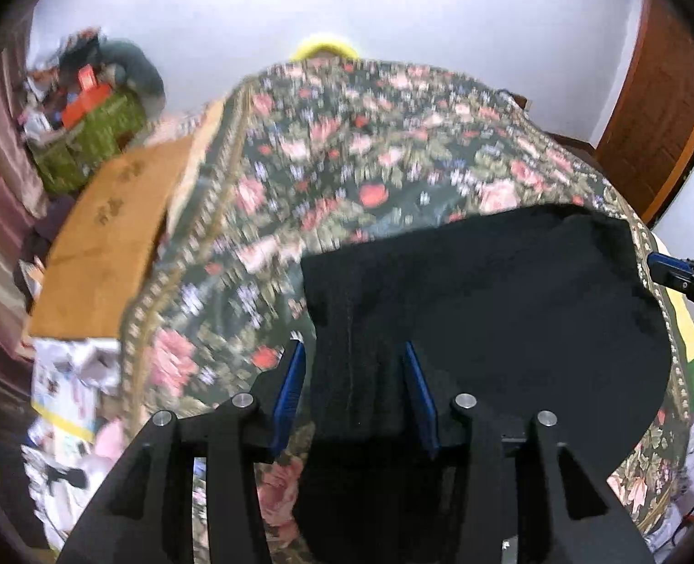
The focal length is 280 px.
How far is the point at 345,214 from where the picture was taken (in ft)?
0.84

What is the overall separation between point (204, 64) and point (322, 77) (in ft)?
3.17

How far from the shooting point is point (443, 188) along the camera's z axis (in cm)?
24.9

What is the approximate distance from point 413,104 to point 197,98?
1216 millimetres

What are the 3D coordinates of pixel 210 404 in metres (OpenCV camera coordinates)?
(-0.113, 0.101, 0.196)

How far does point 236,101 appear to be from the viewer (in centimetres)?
48.1

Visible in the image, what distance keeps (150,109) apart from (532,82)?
7.414 ft

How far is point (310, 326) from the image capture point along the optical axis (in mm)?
207

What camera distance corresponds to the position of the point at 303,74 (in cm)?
51.9

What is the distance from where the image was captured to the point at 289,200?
394 millimetres

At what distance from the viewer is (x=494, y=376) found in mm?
125

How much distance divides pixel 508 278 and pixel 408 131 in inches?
10.03

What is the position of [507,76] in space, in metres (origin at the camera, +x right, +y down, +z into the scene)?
(0.943, -1.224, 1.126)

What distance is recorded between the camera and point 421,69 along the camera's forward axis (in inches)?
22.14

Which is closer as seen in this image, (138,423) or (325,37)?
(138,423)

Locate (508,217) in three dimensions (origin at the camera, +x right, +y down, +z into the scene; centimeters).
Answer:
(12.5, -5.0, 18.9)

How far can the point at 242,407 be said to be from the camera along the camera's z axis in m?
0.07

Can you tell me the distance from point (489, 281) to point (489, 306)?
1.7 cm

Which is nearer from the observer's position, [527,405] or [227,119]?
[527,405]

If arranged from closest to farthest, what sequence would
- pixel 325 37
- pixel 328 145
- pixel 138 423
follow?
pixel 138 423 → pixel 328 145 → pixel 325 37

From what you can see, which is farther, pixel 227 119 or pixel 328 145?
pixel 227 119

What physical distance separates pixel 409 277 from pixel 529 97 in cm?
196.3

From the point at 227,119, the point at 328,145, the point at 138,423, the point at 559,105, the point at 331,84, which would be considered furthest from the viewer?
the point at 559,105
